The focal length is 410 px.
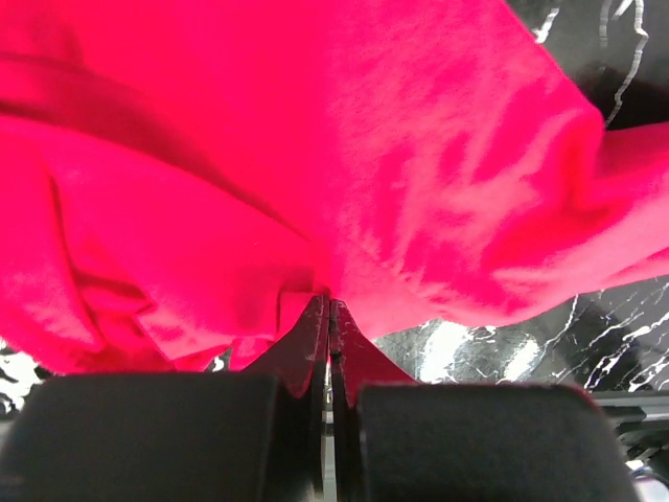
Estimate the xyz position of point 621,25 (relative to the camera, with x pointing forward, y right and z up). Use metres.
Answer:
(0.159, 0.112, 0.090)

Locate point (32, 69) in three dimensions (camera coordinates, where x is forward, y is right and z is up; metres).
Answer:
(0.117, -0.088, 0.054)

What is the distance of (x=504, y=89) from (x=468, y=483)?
155 mm

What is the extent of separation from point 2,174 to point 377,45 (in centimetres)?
12.8

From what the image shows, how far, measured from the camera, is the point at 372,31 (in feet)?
0.425

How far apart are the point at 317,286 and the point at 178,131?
7.4 centimetres

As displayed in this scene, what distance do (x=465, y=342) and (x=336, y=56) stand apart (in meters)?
0.202

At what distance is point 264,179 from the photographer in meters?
0.147

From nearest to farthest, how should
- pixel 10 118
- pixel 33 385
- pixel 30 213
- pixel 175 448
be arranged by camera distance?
pixel 175 448 → pixel 10 118 → pixel 30 213 → pixel 33 385

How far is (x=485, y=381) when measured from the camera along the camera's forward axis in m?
0.303

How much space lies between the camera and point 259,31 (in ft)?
0.411

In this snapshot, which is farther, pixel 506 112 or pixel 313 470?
pixel 506 112

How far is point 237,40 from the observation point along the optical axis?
0.413 ft

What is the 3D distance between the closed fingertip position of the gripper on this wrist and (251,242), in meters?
0.038

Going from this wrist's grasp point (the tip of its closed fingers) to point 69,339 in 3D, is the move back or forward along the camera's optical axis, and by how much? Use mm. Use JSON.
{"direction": "forward", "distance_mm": 22}

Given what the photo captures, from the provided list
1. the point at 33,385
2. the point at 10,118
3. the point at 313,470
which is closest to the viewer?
the point at 313,470

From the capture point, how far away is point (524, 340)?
0.282 metres

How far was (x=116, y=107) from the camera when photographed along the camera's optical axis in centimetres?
12.7

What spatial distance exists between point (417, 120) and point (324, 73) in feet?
0.122

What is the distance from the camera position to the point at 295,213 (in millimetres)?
151

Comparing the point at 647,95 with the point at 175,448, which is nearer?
the point at 175,448

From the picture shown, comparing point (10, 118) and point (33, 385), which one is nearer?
point (10, 118)

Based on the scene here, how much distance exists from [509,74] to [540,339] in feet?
0.663

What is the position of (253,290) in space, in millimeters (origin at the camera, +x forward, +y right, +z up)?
(154, -31, -13)

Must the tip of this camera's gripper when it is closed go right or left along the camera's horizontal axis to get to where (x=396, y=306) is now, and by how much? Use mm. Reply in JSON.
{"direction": "right", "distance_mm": 27}

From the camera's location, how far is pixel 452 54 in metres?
0.139

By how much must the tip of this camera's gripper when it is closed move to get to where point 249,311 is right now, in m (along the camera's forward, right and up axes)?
(0.006, -0.031, -0.002)
